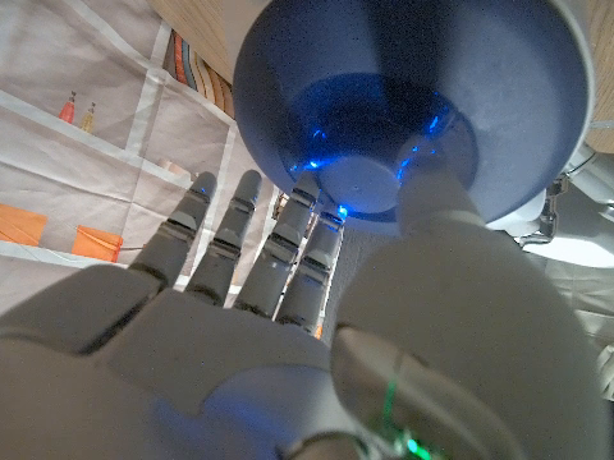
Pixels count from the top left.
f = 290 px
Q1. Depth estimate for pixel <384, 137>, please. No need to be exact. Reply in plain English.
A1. Pixel <384, 137> sits 12 centimeters from the camera.

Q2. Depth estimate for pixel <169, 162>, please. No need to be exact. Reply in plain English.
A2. Pixel <169, 162> sits 47 centimeters from the camera.

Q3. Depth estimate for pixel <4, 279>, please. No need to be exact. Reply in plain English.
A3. Pixel <4, 279> sits 31 centimeters from the camera.

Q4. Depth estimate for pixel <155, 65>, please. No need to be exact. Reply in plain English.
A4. Pixel <155, 65> sits 46 centimeters from the camera.

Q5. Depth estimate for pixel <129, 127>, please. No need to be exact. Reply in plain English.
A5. Pixel <129, 127> sits 42 centimeters from the camera.

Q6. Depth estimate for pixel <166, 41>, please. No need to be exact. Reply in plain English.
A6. Pixel <166, 41> sits 48 centimeters from the camera.

